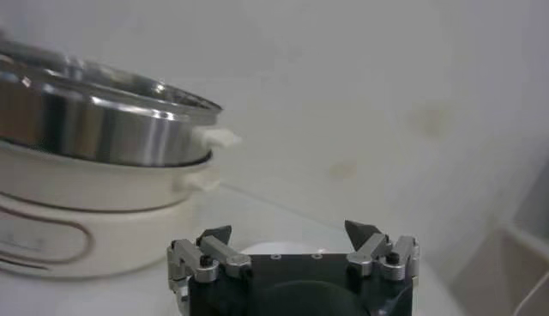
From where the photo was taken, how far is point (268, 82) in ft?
2.25

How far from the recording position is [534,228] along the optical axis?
1.998 ft

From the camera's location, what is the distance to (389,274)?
0.481 feet

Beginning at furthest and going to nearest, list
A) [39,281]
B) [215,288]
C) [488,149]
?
[488,149]
[39,281]
[215,288]

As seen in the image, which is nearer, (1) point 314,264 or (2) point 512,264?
(1) point 314,264

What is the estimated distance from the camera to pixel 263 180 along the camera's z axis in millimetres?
697

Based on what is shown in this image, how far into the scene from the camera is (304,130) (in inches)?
26.29

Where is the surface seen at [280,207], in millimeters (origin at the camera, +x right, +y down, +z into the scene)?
(11, 108, 697)

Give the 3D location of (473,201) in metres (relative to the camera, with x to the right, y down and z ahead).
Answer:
(0.438, 0.085, 0.622)

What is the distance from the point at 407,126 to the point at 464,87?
0.449 feet

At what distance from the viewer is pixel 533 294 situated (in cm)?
55.2

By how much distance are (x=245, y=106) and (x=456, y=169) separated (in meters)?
0.51

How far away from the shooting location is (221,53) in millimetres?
696

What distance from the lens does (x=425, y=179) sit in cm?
63.3

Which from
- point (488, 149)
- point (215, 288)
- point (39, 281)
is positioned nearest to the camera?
point (215, 288)

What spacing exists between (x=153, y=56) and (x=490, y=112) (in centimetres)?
79.7

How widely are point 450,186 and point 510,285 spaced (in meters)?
0.26

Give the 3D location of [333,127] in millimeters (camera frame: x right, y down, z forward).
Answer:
(131, -82, 654)

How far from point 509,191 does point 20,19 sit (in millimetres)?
1297

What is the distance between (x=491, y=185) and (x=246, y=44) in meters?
0.64

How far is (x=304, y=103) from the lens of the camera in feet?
2.18

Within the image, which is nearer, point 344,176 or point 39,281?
point 39,281
